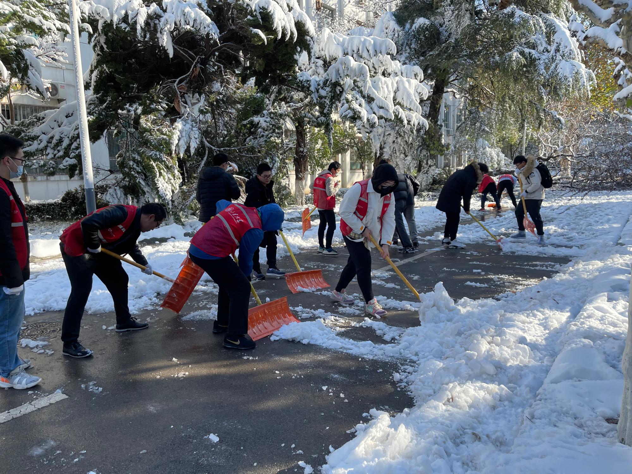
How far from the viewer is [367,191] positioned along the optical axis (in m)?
5.20

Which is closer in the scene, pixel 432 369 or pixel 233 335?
pixel 432 369

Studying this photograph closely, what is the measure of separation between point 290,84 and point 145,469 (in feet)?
42.4

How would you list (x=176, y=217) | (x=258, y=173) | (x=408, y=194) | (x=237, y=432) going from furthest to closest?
(x=176, y=217) → (x=408, y=194) → (x=258, y=173) → (x=237, y=432)

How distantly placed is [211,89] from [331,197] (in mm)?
7058

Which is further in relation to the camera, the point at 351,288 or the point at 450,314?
the point at 351,288

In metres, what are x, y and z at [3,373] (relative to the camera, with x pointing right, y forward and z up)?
(-2.53, 3.71, -1.10)

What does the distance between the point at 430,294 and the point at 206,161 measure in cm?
970

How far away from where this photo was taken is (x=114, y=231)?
4.52 metres

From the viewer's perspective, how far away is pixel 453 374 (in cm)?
360

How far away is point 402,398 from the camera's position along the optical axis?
11.4 feet

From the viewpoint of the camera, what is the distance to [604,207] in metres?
15.0

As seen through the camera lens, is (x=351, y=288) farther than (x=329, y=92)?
No

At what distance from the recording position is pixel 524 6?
63.7ft

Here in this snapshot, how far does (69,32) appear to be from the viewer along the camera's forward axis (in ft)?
38.0

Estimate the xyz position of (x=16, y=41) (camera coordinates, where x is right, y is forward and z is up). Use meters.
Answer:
(-6.74, 10.29, 4.40)

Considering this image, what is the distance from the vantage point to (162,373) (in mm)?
3992

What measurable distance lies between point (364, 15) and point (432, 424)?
31.5m

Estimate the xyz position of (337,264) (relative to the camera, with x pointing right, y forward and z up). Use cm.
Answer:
(40, 838, -51)

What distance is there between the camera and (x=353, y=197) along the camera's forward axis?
16.8ft

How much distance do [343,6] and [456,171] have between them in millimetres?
23248

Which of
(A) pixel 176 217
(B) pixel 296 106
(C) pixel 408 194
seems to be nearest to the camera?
(C) pixel 408 194

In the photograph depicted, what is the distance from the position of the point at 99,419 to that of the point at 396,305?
3.59 meters
